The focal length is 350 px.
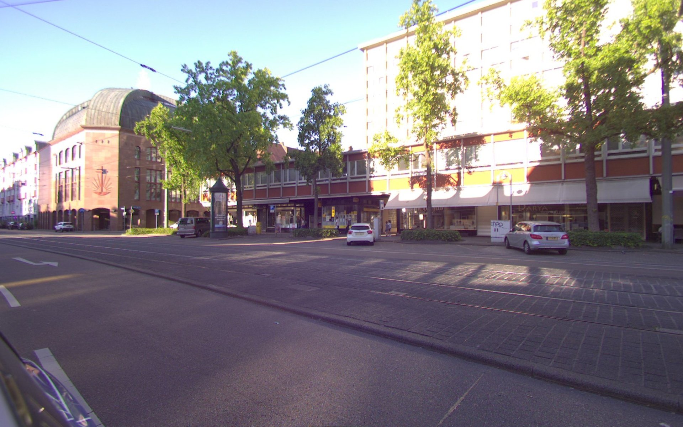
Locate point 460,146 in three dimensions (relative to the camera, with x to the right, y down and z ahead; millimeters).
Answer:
(9892, -5099, 28256)

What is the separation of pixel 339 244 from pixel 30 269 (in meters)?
16.9

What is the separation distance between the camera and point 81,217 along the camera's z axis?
192 ft

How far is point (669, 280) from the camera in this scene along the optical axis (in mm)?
8104

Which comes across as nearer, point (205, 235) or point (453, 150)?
point (453, 150)

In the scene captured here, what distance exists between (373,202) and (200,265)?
29.2 meters

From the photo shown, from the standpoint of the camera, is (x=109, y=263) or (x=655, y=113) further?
(x=655, y=113)

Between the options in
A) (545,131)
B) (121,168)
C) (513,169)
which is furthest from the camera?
(121,168)

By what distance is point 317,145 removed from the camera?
3184 centimetres

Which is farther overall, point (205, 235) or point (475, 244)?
point (205, 235)

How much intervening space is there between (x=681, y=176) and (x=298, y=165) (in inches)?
1047

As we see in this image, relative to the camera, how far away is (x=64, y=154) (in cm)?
6340

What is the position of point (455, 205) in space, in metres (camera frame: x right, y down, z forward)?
(9.16, -0.54, 27.33)

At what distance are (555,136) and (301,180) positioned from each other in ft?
78.0

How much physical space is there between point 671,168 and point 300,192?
29207mm

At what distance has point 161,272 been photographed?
9355 millimetres

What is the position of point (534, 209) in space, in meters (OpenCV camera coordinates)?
(14.86, -0.20, 26.63)

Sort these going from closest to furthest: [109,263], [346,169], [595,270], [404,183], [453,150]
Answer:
[595,270] < [109,263] < [453,150] < [404,183] < [346,169]

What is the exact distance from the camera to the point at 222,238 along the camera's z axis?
104ft

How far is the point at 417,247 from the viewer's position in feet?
71.3

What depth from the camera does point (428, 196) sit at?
83.9 feet

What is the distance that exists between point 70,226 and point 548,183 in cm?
6612

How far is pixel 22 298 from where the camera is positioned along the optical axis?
22.0 ft
